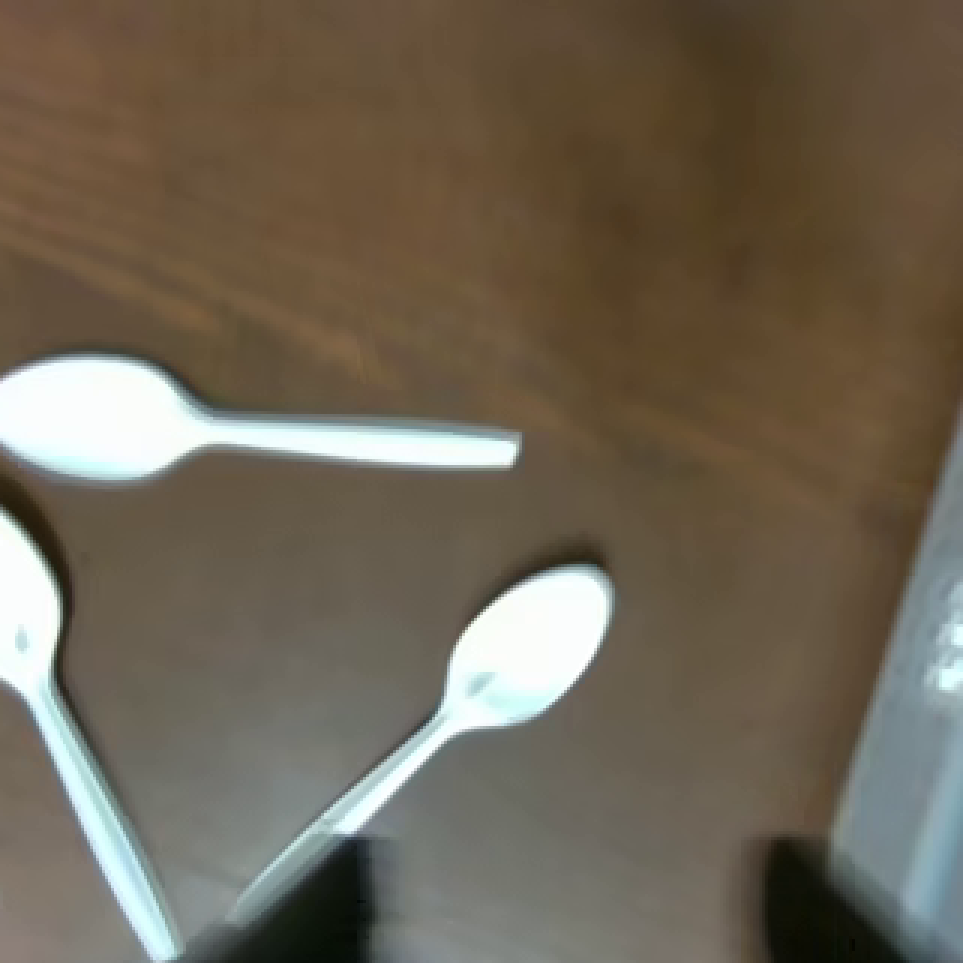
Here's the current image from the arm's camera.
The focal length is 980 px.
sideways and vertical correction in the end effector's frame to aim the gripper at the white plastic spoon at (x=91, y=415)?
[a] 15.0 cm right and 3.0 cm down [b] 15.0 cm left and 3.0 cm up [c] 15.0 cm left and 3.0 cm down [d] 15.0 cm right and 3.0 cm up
c
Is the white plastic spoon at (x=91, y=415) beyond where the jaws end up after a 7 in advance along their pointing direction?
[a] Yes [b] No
a
